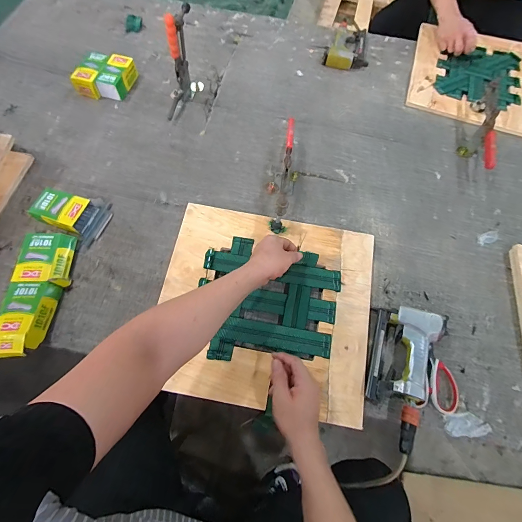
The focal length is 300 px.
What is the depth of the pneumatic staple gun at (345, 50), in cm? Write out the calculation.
Edge pixels: (341, 24), (341, 70)
Physical size ~ 15.2 cm
Size in the image = 70 - 24 = 46 px
Depth = focal length * physical size / size in the image = 300 * 15.2 / 46 = 99.1 cm
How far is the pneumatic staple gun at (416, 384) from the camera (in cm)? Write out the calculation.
Edge pixels: (418, 309), (406, 456)
Physical size ~ 27.5 cm
Size in the image = sqrt((418 - 406)**2 + (456 - 309)**2) = 147 px
Depth = focal length * physical size / size in the image = 300 * 27.5 / 147 = 56.1 cm
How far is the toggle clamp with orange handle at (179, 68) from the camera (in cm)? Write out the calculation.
Edge pixels: (169, 12), (170, 120)
Physical size ~ 28.3 cm
Size in the image = sqrt((170 - 169)**2 + (120 - 12)**2) = 108 px
Depth = focal length * physical size / size in the image = 300 * 28.3 / 108 = 78.6 cm
